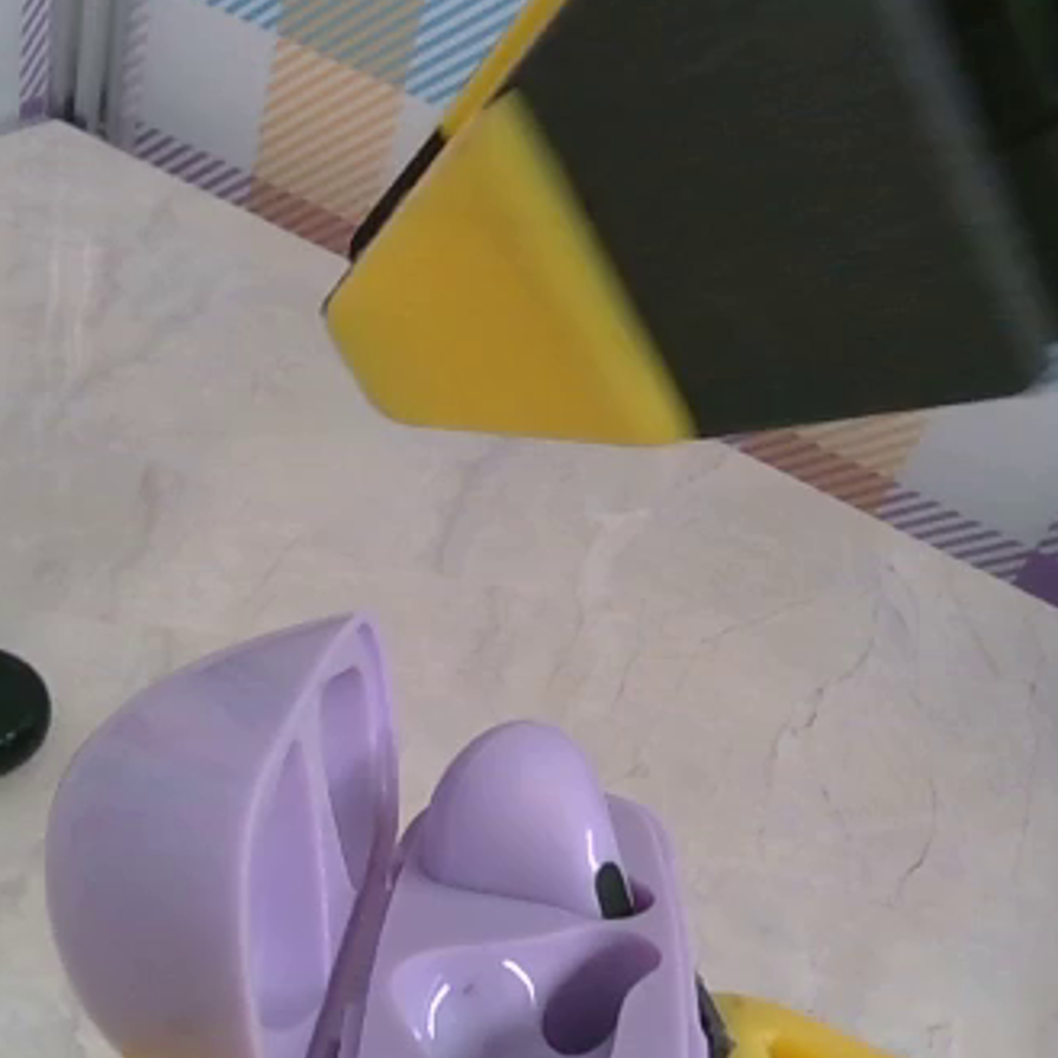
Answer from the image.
<question>To crop the lid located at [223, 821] out of this picture while leaving the seated earbud located at [516, 821] in, which edge, left or right, should the crop come from? Answer in JSON.</question>
<answer>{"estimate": "left"}</answer>
<question>An instruction says 'move ___ from the lid to reach the seated earbud located at [516, 821]' in the camera's view. Which word would make it wrong, left or right? Answer in JSON.</question>
<answer>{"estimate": "left"}</answer>
